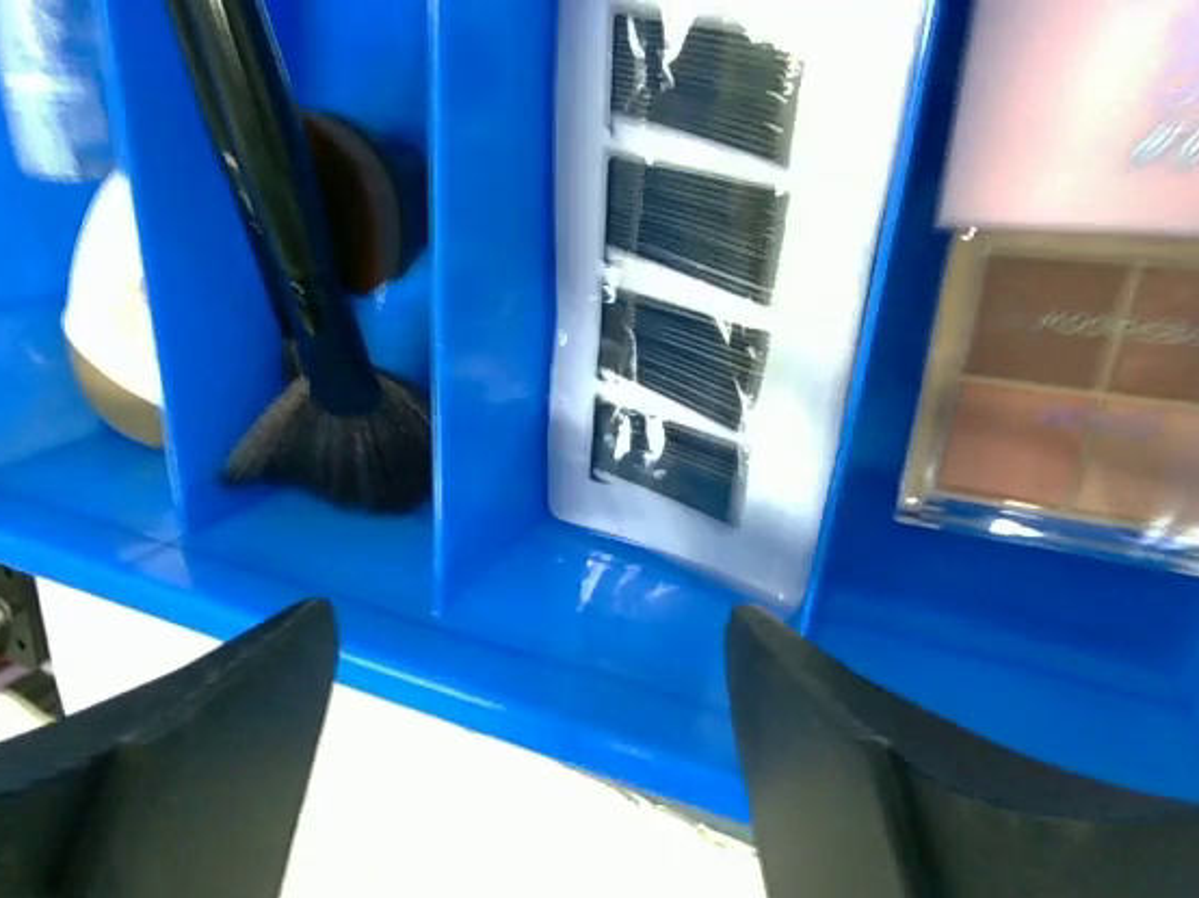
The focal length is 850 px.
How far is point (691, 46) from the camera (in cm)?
17.4
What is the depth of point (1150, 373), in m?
0.164
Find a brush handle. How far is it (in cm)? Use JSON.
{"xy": [226, 33], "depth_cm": 15.7}
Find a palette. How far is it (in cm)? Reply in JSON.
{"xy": [1076, 401], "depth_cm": 17.1}
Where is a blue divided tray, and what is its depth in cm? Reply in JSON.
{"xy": [537, 632], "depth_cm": 20.1}
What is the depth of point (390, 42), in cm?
21.5
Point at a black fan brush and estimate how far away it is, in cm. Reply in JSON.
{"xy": [347, 431], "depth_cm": 22.6}
